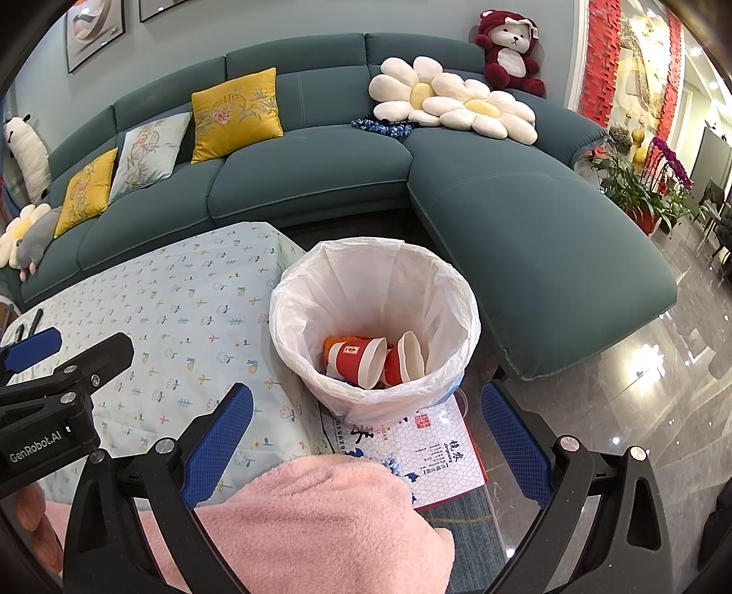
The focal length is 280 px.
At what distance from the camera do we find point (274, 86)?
96.2cm

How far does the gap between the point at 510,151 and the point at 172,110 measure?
1.570 meters

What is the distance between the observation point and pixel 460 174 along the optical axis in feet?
2.335

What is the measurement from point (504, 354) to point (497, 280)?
0.144 m

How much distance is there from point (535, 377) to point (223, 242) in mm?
640

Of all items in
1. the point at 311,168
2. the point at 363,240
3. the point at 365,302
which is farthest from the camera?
the point at 311,168

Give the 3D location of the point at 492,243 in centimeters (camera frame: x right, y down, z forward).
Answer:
(26.2, -13.3, 54.5)

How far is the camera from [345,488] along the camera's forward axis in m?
0.228

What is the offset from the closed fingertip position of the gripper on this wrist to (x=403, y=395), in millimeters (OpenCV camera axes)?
(33, 50, 138)

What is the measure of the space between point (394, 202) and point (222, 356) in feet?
2.755

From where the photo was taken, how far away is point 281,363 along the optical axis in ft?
1.073

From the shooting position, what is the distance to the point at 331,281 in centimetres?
44.6

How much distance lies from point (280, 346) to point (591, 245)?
2.263ft

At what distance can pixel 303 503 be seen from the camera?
0.196 meters

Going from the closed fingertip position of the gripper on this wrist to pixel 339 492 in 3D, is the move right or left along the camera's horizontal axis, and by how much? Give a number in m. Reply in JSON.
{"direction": "left", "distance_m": 0.027}

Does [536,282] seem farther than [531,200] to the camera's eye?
No

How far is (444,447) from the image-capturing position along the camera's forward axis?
470 mm

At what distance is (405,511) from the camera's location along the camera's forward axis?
205mm

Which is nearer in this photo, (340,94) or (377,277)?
(377,277)

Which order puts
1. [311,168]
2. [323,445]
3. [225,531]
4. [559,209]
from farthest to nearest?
[311,168]
[559,209]
[323,445]
[225,531]

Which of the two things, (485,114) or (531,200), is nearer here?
(531,200)

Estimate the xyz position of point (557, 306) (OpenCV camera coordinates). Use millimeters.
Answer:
(346, -1, 437)

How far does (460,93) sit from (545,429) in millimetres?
1463

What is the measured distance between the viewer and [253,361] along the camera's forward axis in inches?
12.84

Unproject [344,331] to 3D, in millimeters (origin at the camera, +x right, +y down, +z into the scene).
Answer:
(-45, 47, 535)

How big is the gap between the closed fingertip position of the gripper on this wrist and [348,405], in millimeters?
185

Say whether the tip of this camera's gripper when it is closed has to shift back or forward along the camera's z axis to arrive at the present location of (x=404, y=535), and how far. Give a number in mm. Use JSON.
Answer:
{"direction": "forward", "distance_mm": 48}
